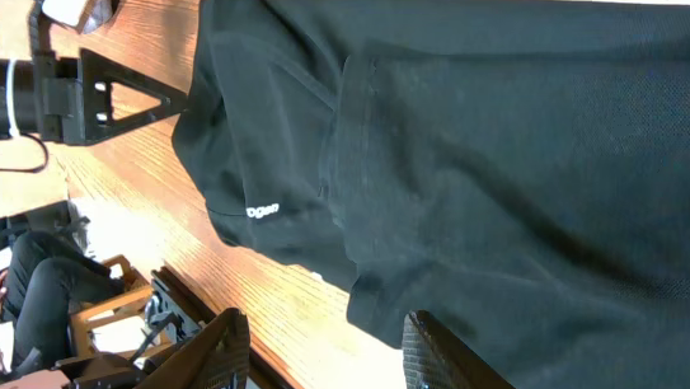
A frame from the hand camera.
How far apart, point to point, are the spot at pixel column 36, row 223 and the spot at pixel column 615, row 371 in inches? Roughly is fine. 102 inches
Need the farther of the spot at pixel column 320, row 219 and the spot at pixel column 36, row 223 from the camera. the spot at pixel column 36, row 223
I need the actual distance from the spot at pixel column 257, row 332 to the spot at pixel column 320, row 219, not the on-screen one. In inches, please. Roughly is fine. 8 inches
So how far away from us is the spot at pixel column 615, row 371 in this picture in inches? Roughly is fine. 8 inches
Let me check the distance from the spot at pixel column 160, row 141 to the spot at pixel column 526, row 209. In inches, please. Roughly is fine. 16 inches
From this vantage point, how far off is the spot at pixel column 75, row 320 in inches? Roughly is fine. 61 inches
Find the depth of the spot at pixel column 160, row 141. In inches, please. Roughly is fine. 19 inches
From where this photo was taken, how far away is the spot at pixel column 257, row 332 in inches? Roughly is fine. 17 inches
